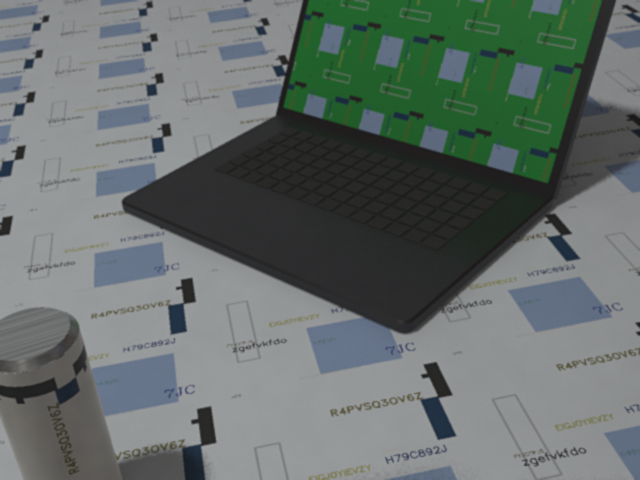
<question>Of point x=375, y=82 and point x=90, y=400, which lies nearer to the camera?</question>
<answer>Point x=90, y=400.</answer>
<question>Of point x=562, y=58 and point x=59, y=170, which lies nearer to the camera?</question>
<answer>Point x=562, y=58.</answer>
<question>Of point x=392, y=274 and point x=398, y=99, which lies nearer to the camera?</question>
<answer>Point x=392, y=274.</answer>
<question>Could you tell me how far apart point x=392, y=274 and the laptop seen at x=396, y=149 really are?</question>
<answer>~21.6 cm.</answer>
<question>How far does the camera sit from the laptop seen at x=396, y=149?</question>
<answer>~88.2 cm.</answer>
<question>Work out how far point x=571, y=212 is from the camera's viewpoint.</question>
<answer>~78.1 cm.</answer>
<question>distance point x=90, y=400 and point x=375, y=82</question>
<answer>~51.3 cm.</answer>
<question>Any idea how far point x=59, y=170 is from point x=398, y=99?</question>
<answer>~36.0 cm.</answer>
